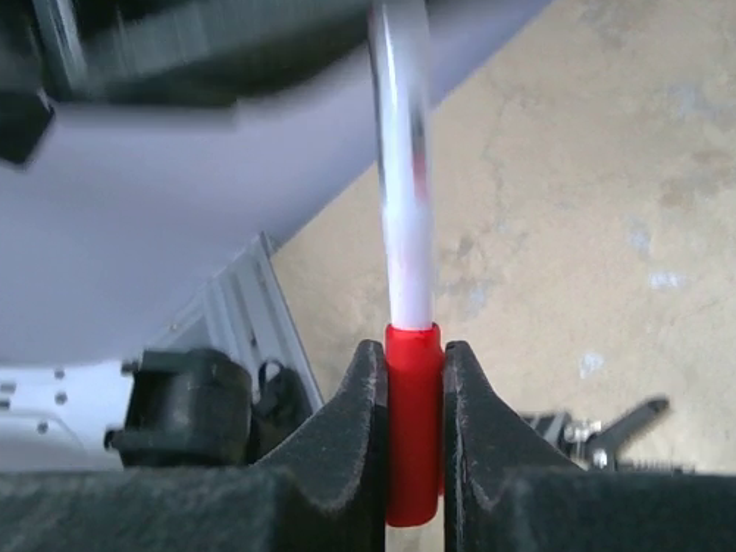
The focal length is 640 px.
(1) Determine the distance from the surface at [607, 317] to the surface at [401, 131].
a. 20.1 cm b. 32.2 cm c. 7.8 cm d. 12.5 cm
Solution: b
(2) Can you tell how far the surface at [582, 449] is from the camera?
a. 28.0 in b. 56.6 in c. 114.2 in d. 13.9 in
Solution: d
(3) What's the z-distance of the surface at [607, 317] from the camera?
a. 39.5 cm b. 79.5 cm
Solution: a
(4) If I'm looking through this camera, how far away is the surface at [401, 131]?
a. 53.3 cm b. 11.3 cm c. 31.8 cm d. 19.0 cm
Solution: b
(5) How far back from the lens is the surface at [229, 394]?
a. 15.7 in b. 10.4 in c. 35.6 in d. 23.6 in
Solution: a
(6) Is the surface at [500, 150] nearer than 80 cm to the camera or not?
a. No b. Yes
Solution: b
